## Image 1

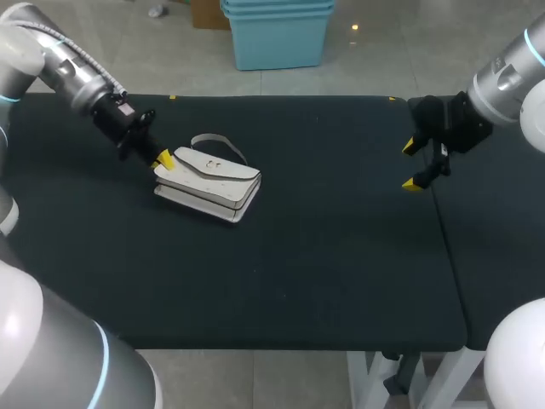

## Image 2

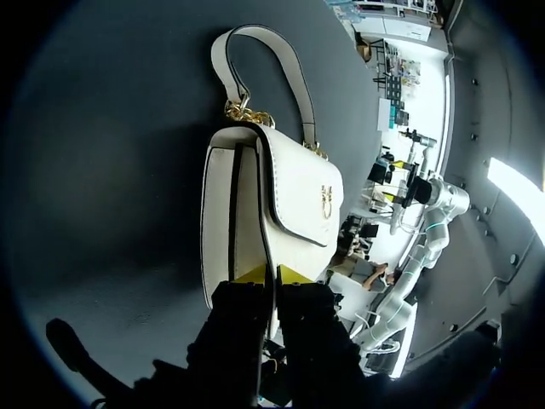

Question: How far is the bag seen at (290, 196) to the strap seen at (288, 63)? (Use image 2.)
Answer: 6.0 in

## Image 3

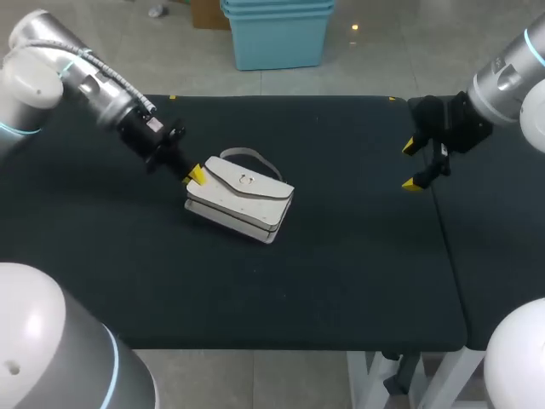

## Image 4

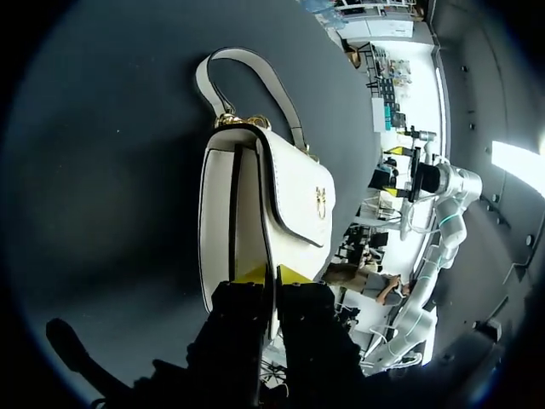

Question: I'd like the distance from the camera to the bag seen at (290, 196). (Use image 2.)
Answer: 4.6 in

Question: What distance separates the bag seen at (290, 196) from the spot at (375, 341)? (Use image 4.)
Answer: 313.4 in

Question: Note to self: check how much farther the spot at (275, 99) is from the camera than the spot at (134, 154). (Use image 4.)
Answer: 4.5 in

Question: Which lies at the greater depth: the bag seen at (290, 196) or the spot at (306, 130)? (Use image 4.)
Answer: The spot at (306, 130)

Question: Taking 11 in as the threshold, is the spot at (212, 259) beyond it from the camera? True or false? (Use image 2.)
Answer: False

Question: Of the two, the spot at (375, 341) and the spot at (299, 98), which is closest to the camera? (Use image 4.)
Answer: The spot at (299, 98)

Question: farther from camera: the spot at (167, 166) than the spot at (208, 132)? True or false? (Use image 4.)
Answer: False

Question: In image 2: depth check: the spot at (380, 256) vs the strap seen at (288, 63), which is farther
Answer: The spot at (380, 256)

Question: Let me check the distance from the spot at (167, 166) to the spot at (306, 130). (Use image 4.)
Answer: 9.2 in

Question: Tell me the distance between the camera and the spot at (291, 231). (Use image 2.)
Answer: 4.6 in

